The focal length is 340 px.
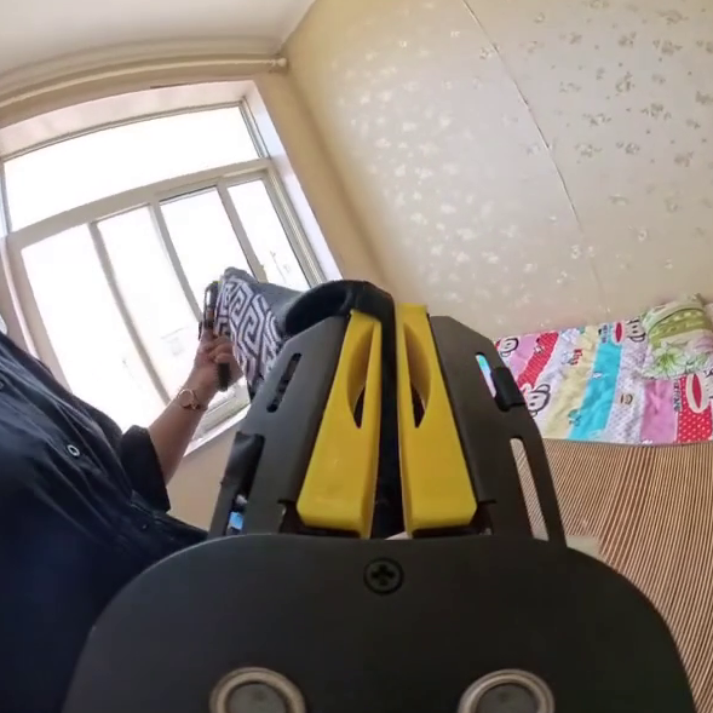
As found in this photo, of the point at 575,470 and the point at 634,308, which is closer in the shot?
the point at 575,470

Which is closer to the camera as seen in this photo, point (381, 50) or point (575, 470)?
point (575, 470)

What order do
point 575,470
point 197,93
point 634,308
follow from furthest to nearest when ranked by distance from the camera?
point 197,93 → point 634,308 → point 575,470

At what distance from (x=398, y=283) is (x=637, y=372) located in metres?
1.712

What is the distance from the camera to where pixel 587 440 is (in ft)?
3.171

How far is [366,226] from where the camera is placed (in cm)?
238.1

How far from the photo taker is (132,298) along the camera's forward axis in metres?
1.849

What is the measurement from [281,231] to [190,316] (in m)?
0.930

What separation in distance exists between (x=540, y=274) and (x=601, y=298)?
0.357 meters

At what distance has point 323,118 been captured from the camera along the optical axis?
2124 millimetres

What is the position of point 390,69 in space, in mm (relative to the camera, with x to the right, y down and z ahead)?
(175, -1713, 1574)

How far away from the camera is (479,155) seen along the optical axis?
1531 mm

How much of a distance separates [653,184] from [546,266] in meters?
0.705

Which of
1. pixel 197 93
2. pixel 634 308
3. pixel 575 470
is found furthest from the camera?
pixel 197 93

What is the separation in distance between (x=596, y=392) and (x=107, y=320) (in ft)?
8.386

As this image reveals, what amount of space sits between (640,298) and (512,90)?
1.219 meters

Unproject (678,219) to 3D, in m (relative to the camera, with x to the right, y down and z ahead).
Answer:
(1.416, -0.564, 0.983)

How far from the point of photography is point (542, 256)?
1576 millimetres

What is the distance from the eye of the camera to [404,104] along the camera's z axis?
1.650 meters

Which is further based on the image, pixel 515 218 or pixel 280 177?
pixel 280 177

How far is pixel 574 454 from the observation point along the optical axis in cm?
95.0

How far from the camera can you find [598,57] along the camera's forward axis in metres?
0.847

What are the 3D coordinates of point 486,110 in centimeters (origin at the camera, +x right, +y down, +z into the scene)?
(65.3, -124.8, 136.3)
